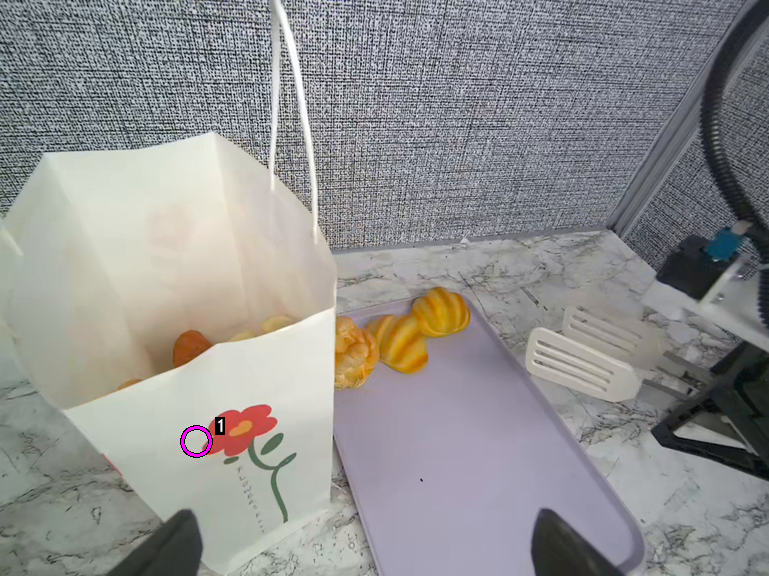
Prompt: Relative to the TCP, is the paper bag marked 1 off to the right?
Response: No.

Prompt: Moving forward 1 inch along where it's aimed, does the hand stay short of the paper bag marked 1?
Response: Yes.

